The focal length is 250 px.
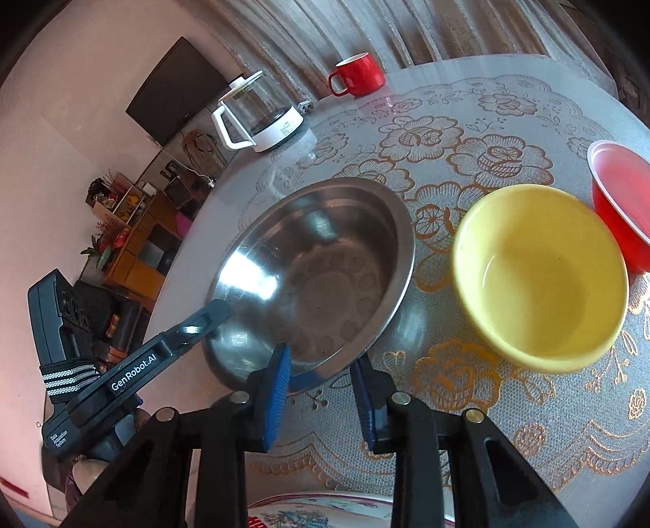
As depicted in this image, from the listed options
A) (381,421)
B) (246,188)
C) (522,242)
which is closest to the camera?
(381,421)

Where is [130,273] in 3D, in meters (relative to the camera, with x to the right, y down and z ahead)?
(-1.952, -0.108, 2.032)

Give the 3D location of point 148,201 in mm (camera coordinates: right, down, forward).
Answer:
(-2014, -970, 2302)

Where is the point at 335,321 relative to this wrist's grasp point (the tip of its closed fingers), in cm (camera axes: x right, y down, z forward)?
(1.0, -1.0, 5.0)

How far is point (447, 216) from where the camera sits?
186mm

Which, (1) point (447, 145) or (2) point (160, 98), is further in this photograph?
(2) point (160, 98)

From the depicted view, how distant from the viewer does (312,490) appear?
0.131 metres

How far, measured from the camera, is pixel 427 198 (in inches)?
8.10

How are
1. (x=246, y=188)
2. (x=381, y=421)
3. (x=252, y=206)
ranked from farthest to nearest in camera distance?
(x=246, y=188) → (x=252, y=206) → (x=381, y=421)

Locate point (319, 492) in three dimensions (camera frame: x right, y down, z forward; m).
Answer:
(0.000, 0.134, 0.120)

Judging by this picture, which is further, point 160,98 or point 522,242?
point 160,98

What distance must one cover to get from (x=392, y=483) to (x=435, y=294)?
0.424 ft

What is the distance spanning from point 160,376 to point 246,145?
466 millimetres

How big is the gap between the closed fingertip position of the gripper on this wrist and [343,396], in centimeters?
5.3

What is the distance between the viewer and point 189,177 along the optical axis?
80.31 inches

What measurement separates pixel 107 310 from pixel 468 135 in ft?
9.645

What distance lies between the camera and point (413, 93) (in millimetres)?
328

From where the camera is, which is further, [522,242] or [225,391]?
[225,391]

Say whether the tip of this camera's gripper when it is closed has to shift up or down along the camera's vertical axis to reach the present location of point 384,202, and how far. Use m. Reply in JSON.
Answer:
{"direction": "up", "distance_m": 0.091}

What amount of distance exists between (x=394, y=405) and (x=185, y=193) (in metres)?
2.666

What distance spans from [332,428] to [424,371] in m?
0.073

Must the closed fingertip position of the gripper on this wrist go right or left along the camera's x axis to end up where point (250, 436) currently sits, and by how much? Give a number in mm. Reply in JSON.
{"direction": "left", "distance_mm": 23}

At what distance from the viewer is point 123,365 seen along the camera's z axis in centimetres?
9.7

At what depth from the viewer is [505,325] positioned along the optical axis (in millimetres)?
123

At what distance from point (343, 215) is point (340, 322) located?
0.084 meters

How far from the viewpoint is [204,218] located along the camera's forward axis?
0.488 meters

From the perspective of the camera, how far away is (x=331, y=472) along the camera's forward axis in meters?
0.133
